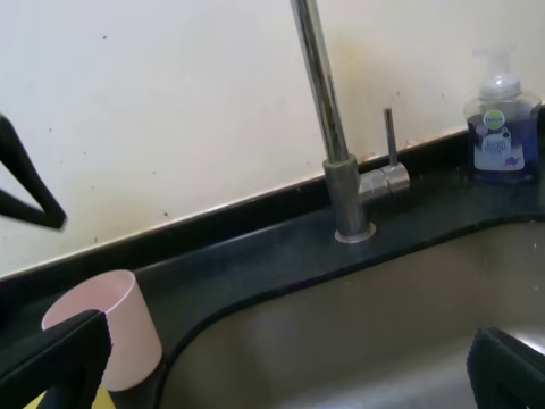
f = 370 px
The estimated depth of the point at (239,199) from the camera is 49 cm.
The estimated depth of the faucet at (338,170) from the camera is 37 cm.
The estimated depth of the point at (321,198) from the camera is 48 cm.
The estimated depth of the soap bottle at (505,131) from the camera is 40 cm.
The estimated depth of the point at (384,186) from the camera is 38 cm.
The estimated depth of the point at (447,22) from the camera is 43 cm.
